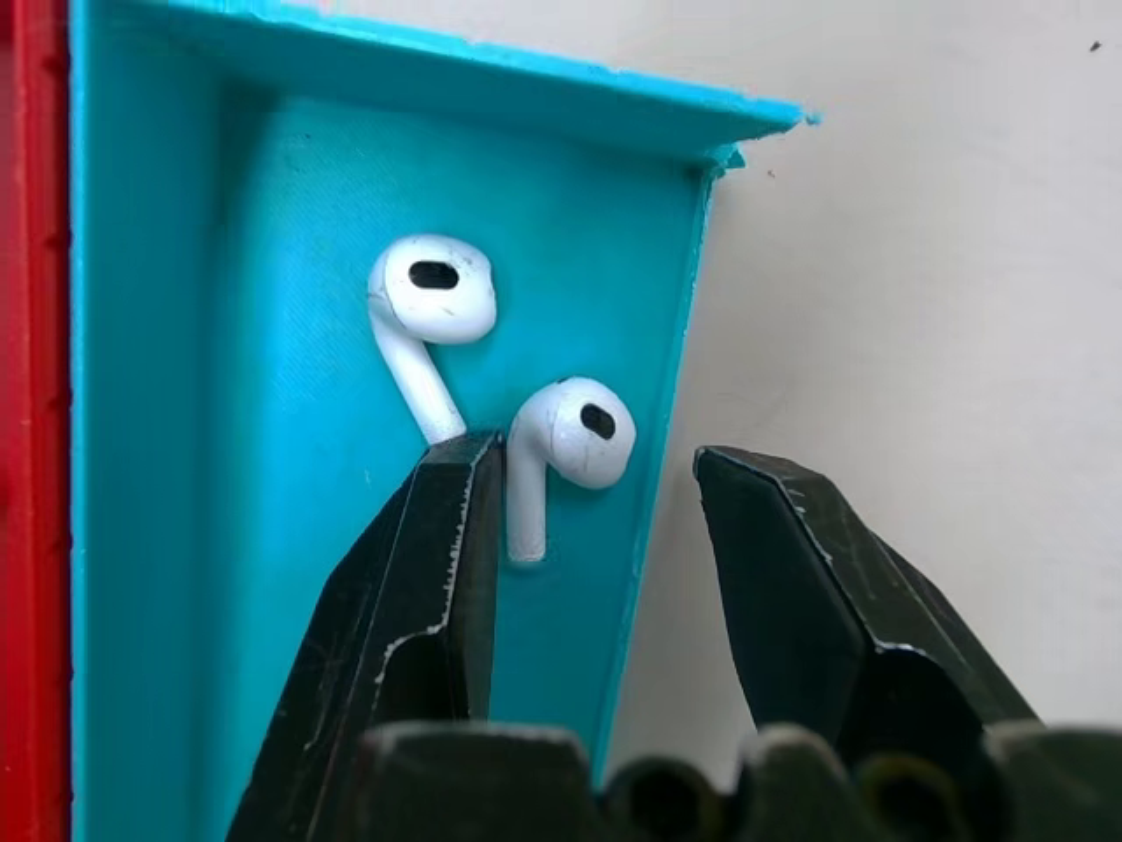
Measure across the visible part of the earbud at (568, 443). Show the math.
Actual size ≈ 2.4 cm
Endpoints: (506, 508), (616, 396)
Apparent size = √((616 - 506)² + (508 - 396)²) = 157 px
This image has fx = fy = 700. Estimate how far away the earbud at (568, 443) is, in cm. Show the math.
Depth = focal length · actual size / apparent size = 700 · 2.4 / 157 = 10.7 cm
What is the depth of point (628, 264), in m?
0.105
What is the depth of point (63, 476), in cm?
7.4
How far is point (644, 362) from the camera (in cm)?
10.9
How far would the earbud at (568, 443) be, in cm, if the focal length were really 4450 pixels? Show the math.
Depth = focal length · actual size / apparent size = 4450 · 2.4 / 157 = 68.0 cm
